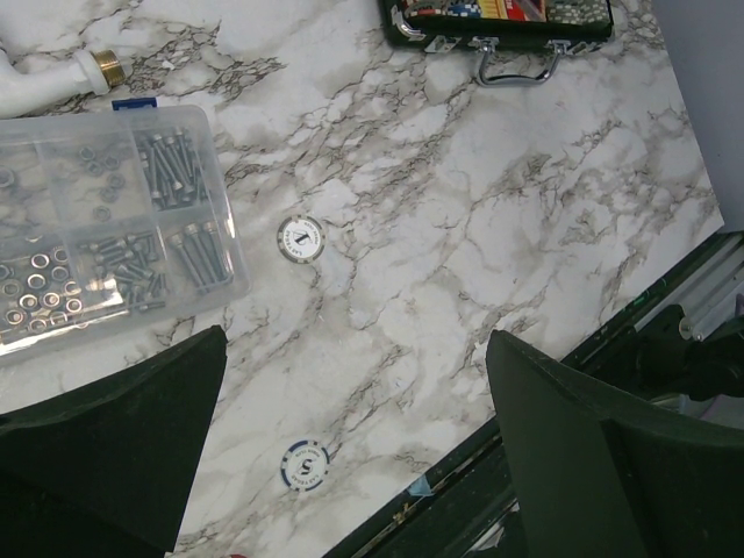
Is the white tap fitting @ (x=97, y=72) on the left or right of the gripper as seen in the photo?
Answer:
Left.
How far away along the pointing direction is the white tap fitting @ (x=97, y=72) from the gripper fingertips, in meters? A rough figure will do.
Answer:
~0.21 meters.
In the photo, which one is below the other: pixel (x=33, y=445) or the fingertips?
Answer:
Pixel (x=33, y=445).
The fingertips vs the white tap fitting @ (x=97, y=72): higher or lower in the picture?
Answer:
Lower.
